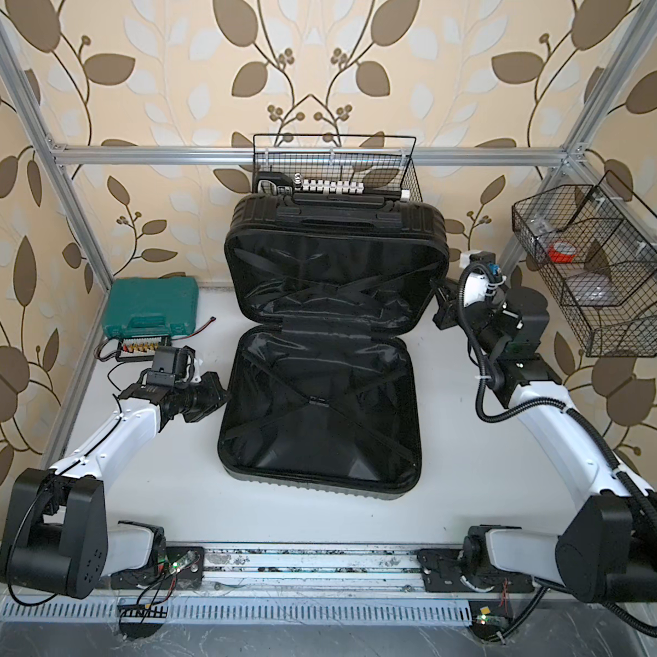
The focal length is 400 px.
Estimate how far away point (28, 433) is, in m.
0.879
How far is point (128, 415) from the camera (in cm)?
57.4
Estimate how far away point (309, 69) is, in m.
0.815
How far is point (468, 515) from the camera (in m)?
0.824
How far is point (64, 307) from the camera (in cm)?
105.5
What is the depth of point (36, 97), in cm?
86.6
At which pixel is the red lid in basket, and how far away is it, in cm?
(564, 252), 82.7 cm
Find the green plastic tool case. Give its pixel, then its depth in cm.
(135, 307), 113.3 cm
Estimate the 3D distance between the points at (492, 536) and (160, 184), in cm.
101.4
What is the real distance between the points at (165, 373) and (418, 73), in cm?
77.3
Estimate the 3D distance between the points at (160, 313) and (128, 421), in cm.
57.6
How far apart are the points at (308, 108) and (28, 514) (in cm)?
87.3
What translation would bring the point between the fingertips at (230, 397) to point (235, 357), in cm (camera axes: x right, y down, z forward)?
0.5, -8.3, 6.8
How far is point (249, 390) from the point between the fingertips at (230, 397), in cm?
12.1
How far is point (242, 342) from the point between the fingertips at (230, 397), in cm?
16.1
